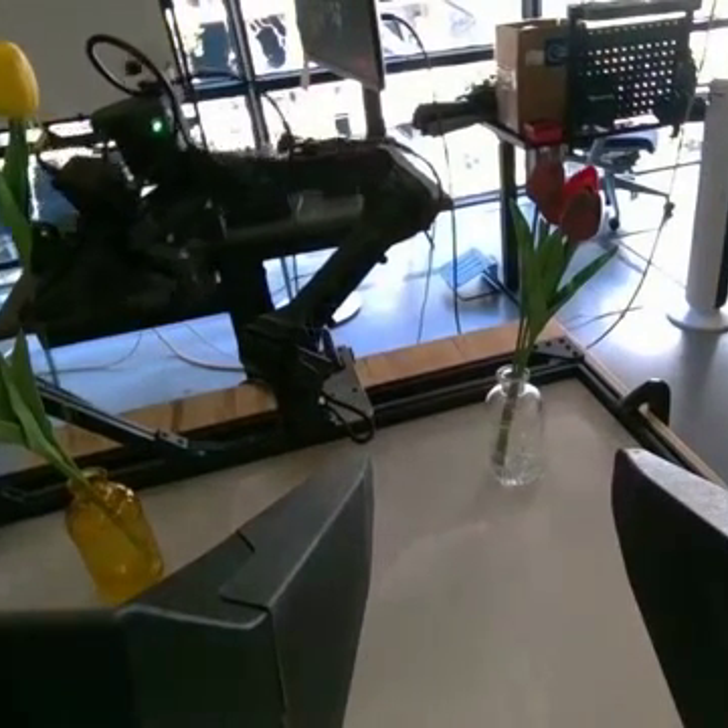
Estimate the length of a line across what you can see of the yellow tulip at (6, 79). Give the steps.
True span ≈ 4.6 cm
Opposite edges: (6, 41), (6, 118)
Apparent span = 118 − 41 = 77 px
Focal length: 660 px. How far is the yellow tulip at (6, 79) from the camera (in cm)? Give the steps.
Depth = focal length × true span / apparent span = 660 × 4.6 / 77 = 39.4 cm
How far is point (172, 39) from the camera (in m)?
2.87
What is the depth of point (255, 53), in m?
3.24
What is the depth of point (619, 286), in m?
3.05
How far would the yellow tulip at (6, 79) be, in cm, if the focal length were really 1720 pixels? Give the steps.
Depth = focal length × true span / apparent span = 1720 × 4.6 / 77 = 102.8 cm
